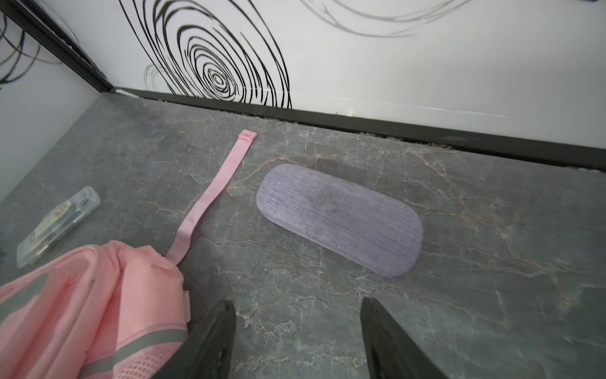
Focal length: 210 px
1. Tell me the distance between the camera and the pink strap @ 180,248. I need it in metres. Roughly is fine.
Depth: 0.26 metres.
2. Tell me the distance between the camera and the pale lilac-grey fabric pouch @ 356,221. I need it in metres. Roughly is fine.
Depth: 0.18 metres.
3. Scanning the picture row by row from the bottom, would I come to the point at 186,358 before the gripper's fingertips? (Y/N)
Y.
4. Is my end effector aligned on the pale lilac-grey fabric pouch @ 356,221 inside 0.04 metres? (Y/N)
N
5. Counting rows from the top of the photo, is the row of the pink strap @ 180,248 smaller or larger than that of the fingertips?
The row number is smaller for the pink strap @ 180,248.
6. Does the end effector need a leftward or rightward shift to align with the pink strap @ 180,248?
Pretty sure it's left.
